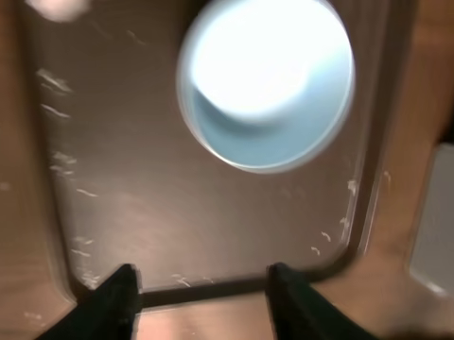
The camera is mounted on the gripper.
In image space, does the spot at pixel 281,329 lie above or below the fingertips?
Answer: In the 2D image, the spot at pixel 281,329 is below the fingertips.
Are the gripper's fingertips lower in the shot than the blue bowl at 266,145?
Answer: Yes.
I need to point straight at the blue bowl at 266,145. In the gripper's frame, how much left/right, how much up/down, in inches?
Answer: Go 2.2 inches right and 0.9 inches down.
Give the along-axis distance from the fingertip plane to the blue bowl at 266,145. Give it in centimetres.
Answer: It's 17.1 centimetres.
